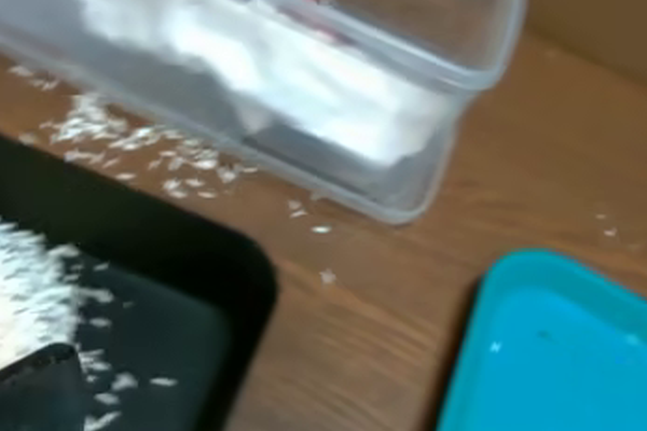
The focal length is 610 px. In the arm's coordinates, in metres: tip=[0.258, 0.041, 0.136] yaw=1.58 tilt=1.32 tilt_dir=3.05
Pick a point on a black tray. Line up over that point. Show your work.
Black tray: pixel (187, 273)
Where the gripper would land: below the picture
Offset right in the picture ≈ -0.034 m
Offset up in the picture ≈ 0.108 m
Picture right, in the arm's axes = (cos(yaw), sin(yaw)) = (cos(1.58), sin(1.58)) = (-0.009, 1.000)
Picture up, in the arm's axes = (-sin(yaw), cos(yaw)) = (-1.000, -0.009)
Move = offset right × picture right + offset up × picture up = -0.034 × (-0.009, 1.000) + 0.108 × (-1.000, -0.009) = (-0.108, -0.035) m
New position = tip + move = (0.258, 0.041) + (-0.108, -0.035) = (0.150, 0.006) m
Length of the move = √((-0.108)² + (-0.035)²) = 0.114 m
Lined up to begin with (within 0.02 m)? 0.114 ≥ 0.02, so no
